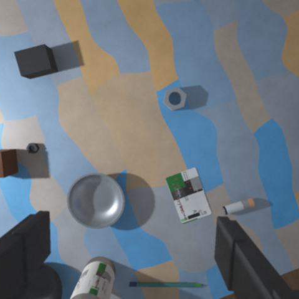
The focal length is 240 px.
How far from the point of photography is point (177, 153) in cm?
40.1

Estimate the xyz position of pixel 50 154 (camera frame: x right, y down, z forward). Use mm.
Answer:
(-165, 8, 405)

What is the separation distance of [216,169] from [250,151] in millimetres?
63

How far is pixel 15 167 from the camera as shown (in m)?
0.400

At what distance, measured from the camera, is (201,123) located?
395 millimetres

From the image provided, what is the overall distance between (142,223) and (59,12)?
36.6cm

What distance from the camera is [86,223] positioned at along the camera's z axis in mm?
395

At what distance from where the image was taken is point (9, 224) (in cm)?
42.1

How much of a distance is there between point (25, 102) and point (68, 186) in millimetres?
154

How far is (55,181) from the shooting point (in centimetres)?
41.0

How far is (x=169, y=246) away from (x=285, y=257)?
0.663 feet

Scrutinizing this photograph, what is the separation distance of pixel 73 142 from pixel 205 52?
0.848 feet

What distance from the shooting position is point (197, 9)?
37.5cm

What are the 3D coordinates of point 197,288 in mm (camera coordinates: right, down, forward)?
(84, 247, 429)

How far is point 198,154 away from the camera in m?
0.401

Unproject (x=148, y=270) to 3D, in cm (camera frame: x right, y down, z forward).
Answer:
(-0.2, 21.3, 42.7)

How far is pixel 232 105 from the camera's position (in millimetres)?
391
